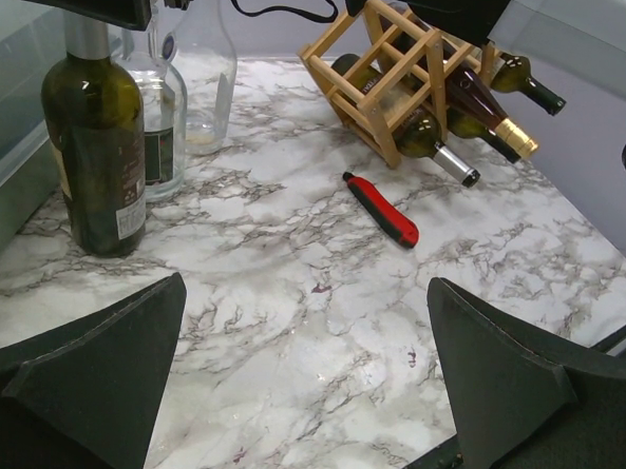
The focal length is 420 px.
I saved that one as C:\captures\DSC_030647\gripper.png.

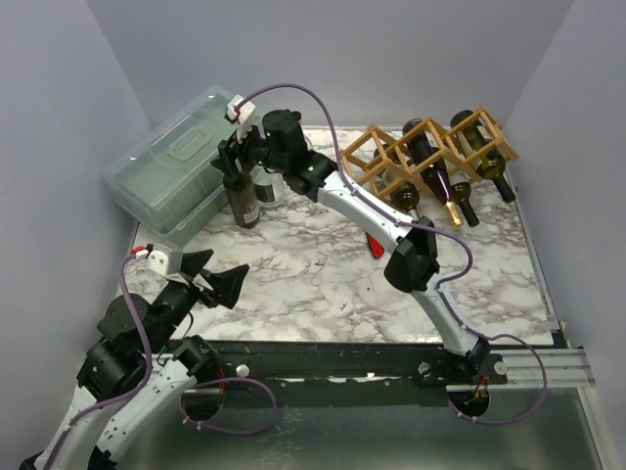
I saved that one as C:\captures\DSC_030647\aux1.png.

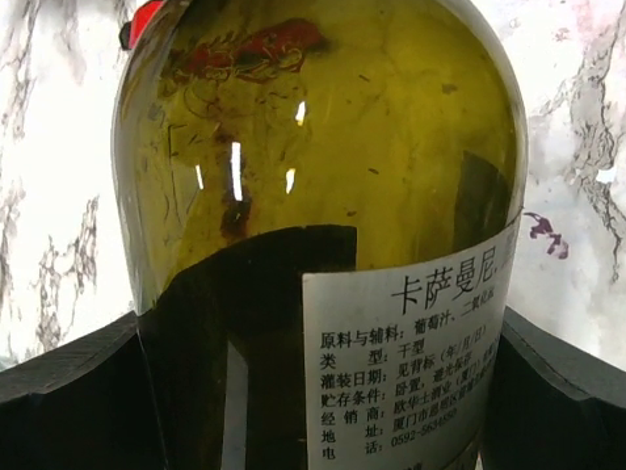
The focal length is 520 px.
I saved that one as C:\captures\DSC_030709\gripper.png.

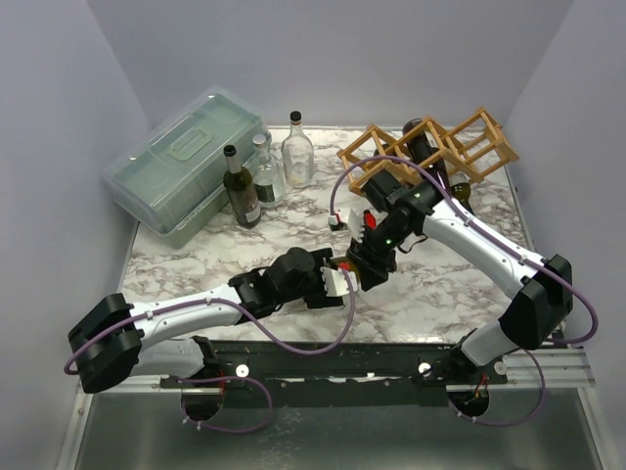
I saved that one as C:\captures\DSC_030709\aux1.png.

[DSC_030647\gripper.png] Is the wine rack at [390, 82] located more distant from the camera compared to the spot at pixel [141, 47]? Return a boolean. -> True
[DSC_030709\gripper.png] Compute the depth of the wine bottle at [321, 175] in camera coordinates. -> Approx. 6.6 centimetres
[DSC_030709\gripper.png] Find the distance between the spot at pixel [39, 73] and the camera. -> Approx. 40.4 centimetres
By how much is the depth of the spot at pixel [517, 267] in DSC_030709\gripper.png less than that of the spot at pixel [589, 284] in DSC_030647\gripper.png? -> 42.8 centimetres
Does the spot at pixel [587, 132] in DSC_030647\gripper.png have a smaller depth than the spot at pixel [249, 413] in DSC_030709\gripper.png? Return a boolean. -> False
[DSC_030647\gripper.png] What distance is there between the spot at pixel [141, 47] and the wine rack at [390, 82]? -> Approx. 27.0 centimetres
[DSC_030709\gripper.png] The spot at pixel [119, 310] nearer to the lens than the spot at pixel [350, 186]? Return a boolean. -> False
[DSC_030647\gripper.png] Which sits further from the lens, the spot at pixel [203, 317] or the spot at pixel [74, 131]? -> The spot at pixel [203, 317]
